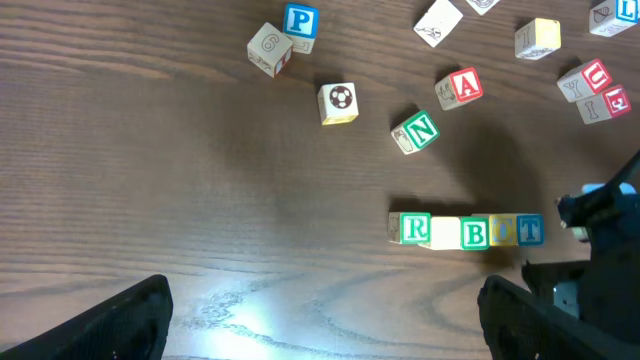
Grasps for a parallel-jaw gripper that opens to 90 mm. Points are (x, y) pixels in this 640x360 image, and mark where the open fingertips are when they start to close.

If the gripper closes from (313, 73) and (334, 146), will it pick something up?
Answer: Yes

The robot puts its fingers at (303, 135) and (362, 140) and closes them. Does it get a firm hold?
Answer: No

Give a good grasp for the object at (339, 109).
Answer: [[307, 109], [360, 106]]

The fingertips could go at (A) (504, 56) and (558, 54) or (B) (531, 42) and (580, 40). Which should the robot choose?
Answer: A

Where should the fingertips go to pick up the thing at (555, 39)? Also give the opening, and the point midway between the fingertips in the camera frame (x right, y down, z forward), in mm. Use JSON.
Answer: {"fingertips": [[522, 23], [524, 63]], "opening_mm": 46, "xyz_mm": [224, -153, 358]}

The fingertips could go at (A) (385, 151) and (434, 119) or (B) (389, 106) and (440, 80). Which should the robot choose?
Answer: A

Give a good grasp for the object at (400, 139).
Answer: [[389, 104], [426, 167]]

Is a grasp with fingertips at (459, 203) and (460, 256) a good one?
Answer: Yes

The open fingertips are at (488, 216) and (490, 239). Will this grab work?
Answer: No

